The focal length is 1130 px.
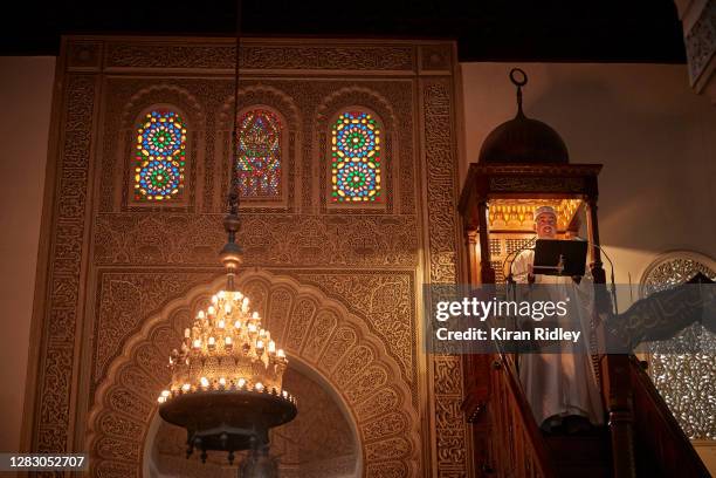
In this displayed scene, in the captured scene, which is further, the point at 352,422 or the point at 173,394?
the point at 352,422

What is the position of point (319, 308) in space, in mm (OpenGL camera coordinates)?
(-272, -497, -8055)

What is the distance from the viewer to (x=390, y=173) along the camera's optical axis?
851cm

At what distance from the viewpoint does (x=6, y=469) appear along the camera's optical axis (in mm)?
7461

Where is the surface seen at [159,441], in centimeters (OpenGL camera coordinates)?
(-143, -146, -813)

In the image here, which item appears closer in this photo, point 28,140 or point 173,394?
point 173,394

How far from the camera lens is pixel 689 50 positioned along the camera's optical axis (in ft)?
17.7

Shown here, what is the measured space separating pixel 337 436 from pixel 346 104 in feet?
8.29

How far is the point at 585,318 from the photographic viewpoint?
23.4 ft

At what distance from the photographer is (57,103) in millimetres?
8586

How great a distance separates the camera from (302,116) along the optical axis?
866 centimetres

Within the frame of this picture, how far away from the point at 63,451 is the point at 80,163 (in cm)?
216

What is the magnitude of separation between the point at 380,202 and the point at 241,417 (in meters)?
2.62

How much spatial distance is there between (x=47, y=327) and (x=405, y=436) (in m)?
2.62

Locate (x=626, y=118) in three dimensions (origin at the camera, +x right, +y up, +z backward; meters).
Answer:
(2.08, 0.93, -8.71)

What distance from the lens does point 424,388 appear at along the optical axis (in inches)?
309

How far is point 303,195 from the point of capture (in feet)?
27.6

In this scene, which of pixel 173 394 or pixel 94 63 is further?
pixel 94 63

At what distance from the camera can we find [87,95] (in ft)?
28.3

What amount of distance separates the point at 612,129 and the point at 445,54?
1.42m

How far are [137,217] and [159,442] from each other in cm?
164
